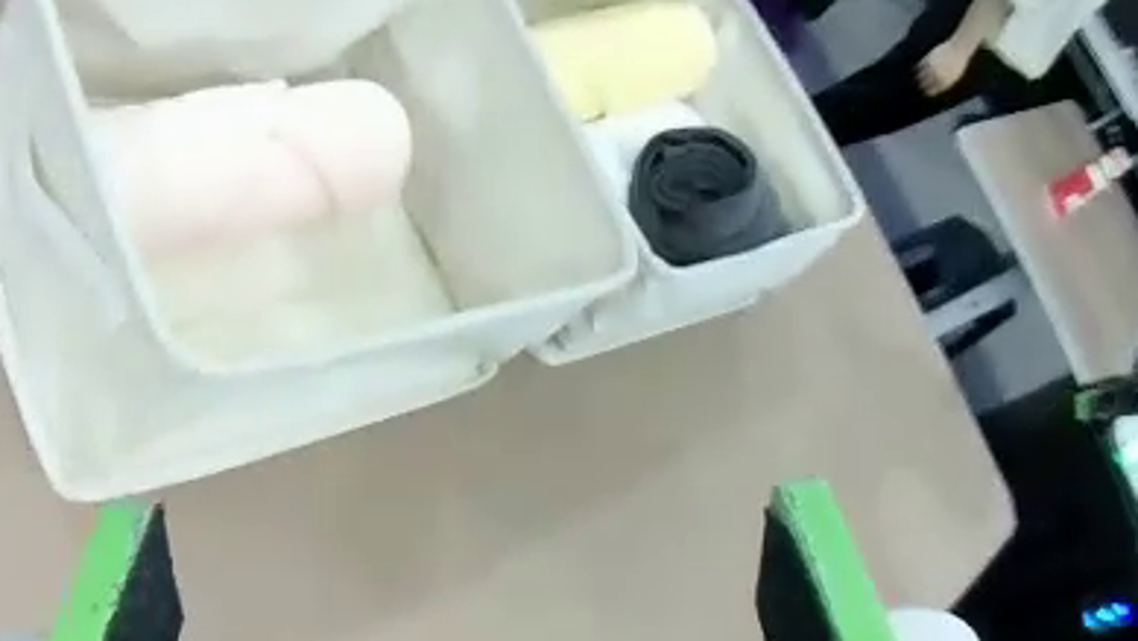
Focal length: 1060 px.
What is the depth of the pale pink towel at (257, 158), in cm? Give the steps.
Real size ≈ 7.2 cm
Edges: (244, 86), (271, 229)
Size in the image = √((271 − 244)² + (229 − 86)²) = 146 px
Distance = focal length × real size / size in the image = 1060 × 7.2 / 146 = 52.3 cm
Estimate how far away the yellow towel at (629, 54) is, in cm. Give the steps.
Real size ≈ 7.3 cm
Edges: (618, 7), (642, 106)
Size in the image = √((642 − 618)² + (106 − 7)²) = 102 px
Distance = focal length × real size / size in the image = 1060 × 7.3 / 102 = 75.9 cm
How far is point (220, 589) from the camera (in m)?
0.454
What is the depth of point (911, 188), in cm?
285.2
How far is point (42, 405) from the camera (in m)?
0.435
